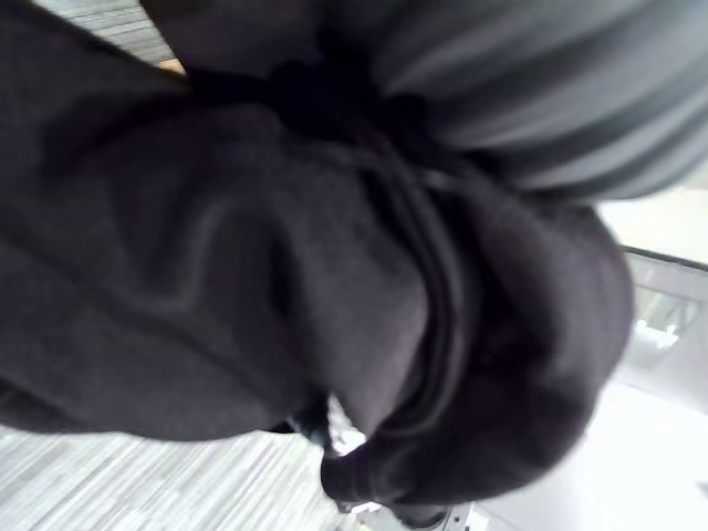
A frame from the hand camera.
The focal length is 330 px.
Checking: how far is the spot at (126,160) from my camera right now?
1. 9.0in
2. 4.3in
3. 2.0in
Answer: 3
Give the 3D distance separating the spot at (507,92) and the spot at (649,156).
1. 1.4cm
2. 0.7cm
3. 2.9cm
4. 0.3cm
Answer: 3
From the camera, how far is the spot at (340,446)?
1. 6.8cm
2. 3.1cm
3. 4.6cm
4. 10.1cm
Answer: 1
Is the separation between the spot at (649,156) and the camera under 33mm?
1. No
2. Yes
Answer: 1
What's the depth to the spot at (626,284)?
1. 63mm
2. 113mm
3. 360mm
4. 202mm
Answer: 1
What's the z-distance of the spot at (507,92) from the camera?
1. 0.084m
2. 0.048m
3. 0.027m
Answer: 2
